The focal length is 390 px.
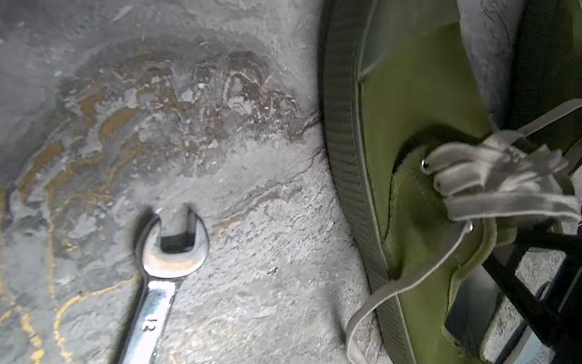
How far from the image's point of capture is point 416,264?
220mm

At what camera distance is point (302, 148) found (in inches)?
7.95

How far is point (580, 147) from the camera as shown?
299 millimetres

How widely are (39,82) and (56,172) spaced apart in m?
0.026

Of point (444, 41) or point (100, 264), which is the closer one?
point (100, 264)

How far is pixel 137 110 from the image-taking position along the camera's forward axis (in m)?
0.154

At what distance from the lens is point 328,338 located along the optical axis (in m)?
0.233

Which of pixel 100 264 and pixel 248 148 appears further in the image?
pixel 248 148

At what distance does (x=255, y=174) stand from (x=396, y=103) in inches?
3.34

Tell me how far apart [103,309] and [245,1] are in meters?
0.124

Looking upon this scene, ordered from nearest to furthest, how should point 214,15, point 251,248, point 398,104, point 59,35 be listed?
point 59,35 → point 214,15 → point 251,248 → point 398,104

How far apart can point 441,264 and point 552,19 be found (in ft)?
0.798

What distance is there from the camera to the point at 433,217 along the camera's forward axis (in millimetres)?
227

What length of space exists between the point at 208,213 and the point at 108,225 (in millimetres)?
37

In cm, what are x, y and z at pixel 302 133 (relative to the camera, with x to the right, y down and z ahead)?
(0.7, -2.2, 20.0)

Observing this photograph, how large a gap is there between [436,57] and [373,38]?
0.183 ft

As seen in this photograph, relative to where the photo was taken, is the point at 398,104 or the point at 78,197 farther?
the point at 398,104

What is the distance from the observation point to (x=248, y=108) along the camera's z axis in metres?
0.180

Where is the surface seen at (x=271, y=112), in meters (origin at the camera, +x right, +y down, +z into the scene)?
(-0.007, -0.029, 0.188)

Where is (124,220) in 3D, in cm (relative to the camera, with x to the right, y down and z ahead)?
(-5.8, 1.4, 15.7)

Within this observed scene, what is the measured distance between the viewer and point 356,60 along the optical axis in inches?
7.32

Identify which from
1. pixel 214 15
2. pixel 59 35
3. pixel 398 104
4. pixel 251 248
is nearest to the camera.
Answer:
pixel 59 35

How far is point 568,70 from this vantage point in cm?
30.2
